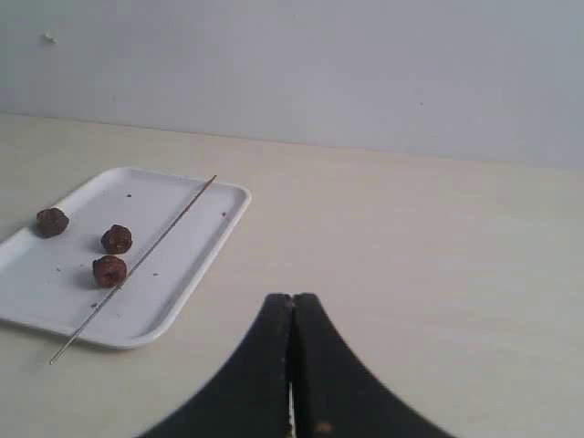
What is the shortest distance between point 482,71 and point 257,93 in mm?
299

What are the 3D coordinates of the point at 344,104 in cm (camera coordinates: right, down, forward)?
(7.6, -13.7, 63.3)

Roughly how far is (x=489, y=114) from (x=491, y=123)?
0.014 meters

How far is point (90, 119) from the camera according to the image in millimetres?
709

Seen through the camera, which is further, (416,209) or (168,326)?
(416,209)

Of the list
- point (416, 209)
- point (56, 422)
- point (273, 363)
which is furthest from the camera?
point (416, 209)

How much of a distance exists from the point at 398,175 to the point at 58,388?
46.0cm

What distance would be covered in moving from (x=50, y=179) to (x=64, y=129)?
6.36 inches

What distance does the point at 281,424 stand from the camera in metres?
0.063

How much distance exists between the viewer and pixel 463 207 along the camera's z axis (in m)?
0.546

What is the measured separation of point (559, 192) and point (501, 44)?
0.681ft

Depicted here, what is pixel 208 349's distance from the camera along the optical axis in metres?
0.341

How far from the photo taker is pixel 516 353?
13.93 inches

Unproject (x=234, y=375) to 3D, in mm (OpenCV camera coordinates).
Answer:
(-10, 30, 78)

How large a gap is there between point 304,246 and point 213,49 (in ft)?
1.058

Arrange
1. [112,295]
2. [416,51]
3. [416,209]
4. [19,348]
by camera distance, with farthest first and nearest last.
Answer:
[416,51] → [416,209] → [112,295] → [19,348]

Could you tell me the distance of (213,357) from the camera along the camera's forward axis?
33.4 cm

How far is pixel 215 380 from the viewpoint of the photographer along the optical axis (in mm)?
76

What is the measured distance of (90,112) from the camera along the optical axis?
70.2cm

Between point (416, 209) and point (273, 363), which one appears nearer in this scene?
point (273, 363)

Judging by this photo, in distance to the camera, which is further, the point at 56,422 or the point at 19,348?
the point at 19,348

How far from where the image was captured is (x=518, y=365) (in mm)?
344

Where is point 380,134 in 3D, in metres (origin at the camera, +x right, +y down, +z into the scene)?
(0.130, -0.097, 0.651)
